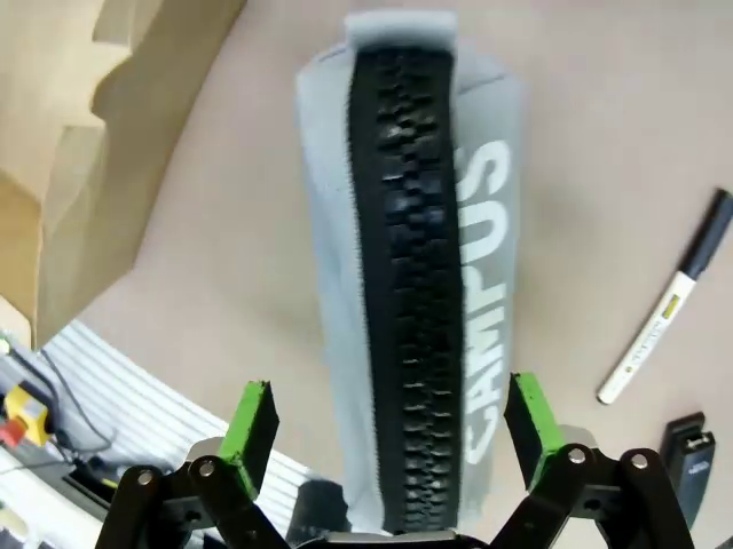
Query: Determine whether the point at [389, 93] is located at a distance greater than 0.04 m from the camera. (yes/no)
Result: yes
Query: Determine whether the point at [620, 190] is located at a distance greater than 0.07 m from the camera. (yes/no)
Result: yes
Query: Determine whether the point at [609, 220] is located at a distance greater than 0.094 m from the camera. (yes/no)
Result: yes
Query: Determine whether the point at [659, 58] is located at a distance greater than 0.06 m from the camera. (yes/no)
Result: yes
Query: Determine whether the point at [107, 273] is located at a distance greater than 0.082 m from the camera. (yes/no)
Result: yes
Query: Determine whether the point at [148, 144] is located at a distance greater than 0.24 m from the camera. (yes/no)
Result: no
